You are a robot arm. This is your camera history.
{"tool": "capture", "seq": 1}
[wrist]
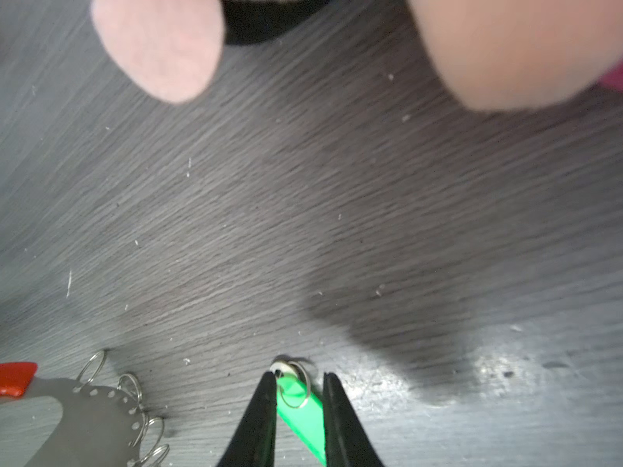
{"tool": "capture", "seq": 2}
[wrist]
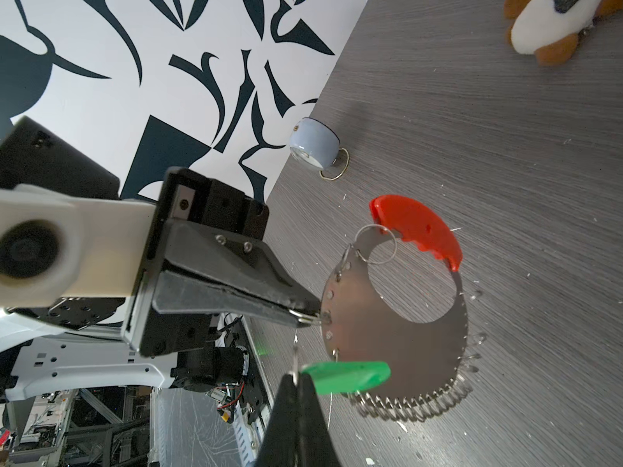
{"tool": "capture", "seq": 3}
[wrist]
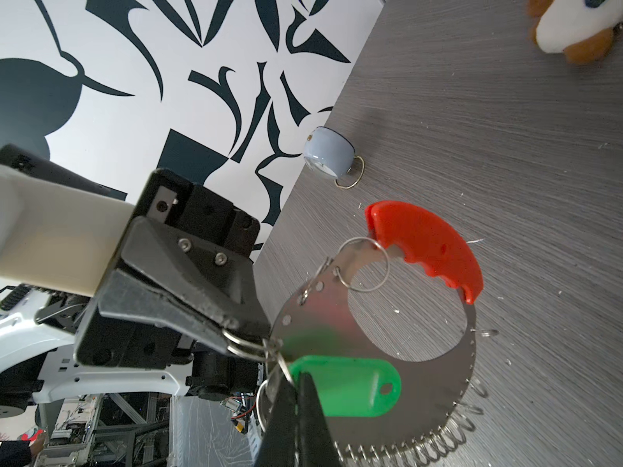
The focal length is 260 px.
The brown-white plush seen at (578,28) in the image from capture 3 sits twenty-five centimetres from the camera.
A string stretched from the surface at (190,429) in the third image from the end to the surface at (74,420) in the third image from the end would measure six centimetres.
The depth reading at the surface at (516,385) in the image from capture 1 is nine centimetres.
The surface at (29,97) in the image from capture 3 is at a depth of forty-four centimetres.
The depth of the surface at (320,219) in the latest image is fifty-three centimetres.
